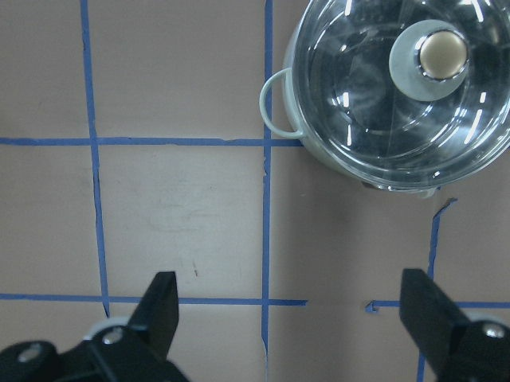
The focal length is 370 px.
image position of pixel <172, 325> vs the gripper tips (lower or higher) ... lower
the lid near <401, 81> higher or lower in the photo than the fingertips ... higher
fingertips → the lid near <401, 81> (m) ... 0.241
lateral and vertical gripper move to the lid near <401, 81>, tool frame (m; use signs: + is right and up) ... [0.107, 0.097]
